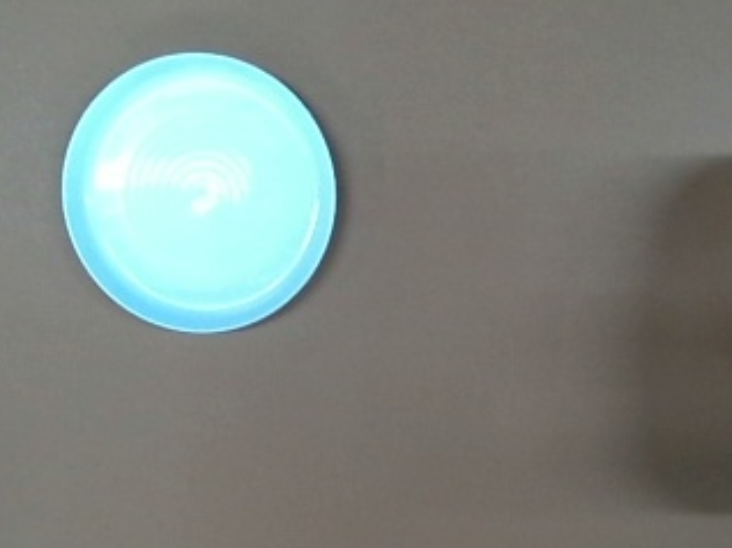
Operator: Please tell me the depth of the spot at pixel x=403, y=408 as seen from the camera. No need to be exact.
Robot: 637mm.
Operator: The spot at pixel x=475, y=65: less than 500mm from camera? Return a boolean.
Robot: False
Operator: Tell me how far into the scene the spot at pixel x=219, y=503 sits, measured from the camera. No need to be exact.
Robot: 643mm.
Operator: what is distance of the spot at pixel x=314, y=171 to the camera
No need to be exact.
Robot: 617mm.
Operator: is the spot at pixel x=565, y=452 closer than 1100mm to the camera
Return a boolean.
Robot: True
